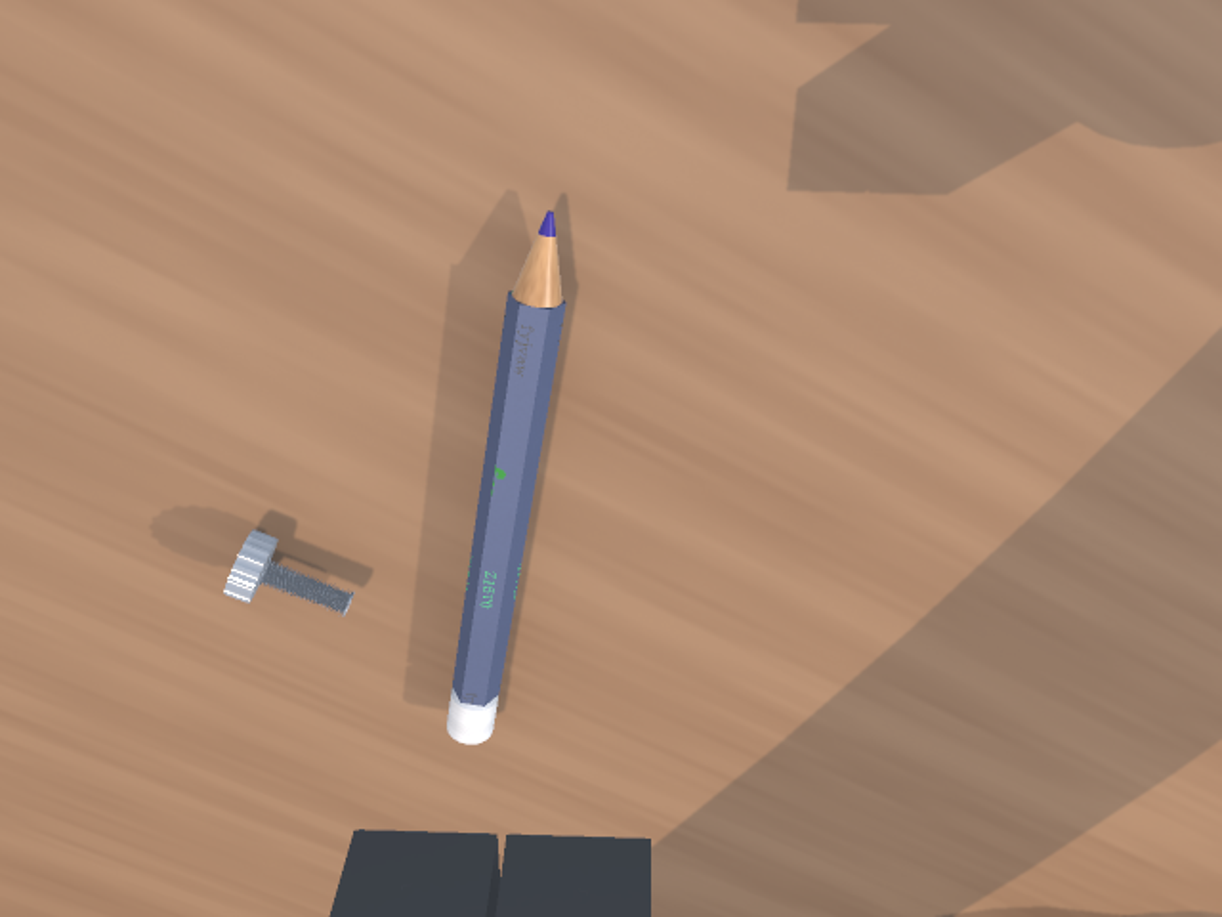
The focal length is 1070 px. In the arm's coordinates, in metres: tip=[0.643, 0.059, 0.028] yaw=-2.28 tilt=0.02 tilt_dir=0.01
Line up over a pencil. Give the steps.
Pencil: pixel (506, 486)
Where the gripper would land: (587, 332)
Offset right in the image ≈ -0.015 m
Offset up in the image ≈ -0.027 m
Image right, in the arm's axes = (cos(yaw), sin(yaw)) = (cos(-2.28), sin(-2.28)) = (-0.651, -0.759)
Image up, in the arm's axes = (-sin(yaw), cos(yaw)) = (0.759, -0.651)
Move = offset right × image right + offset up × image up = -0.015 × (-0.651, -0.759) + (-0.027) × (0.759, -0.651) = (-0.011, 0.029) m
Goal = tip + move = (0.643, 0.059) + (-0.011, 0.029) = (0.632, 0.088) m
Distance to move = √((-0.011)² + 0.029²) = 0.031 m
Lined up to begin with (within 0.02 m)? 0.031 ≥ 0.02, so no
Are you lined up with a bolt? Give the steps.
Bolt: pixel (262, 572)
Where the gripper would land: (587, 332)
Offset right in the image ≈ -0.066 m
Offset up in the image ≈ -0.050 m
Image right, in the arm's axes = (cos(yaw), sin(yaw)) = (cos(-2.28), sin(-2.28)) = (-0.651, -0.759)
Image up, in the arm's axes = (-sin(yaw), cos(yaw)) = (0.759, -0.651)
Move = offset right × image right + offset up × image up = -0.066 × (-0.651, -0.759) + (-0.050) × (0.759, -0.651) = (0.005, 0.083) m
Goal = tip + move = (0.643, 0.059) + (0.005, 0.083) = (0.648, 0.142) m
Distance to move = √(0.005² + 0.083²) = 0.083 m
Lined up (within 0.02 m)? 0.083 ≥ 0.02, so no
